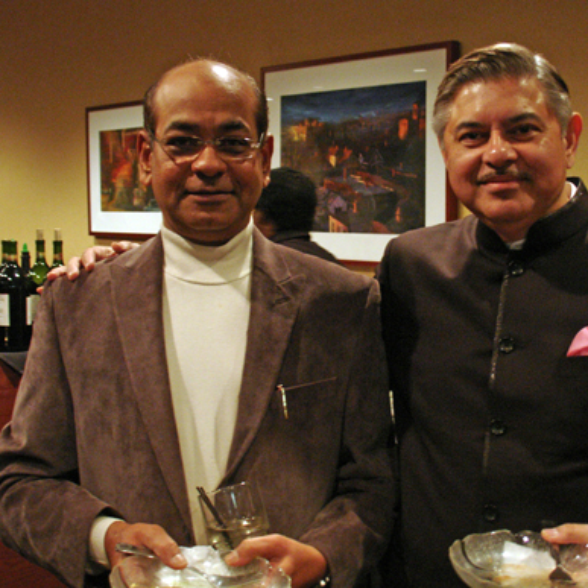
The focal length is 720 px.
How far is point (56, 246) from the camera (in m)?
3.621
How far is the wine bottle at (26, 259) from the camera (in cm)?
328.0
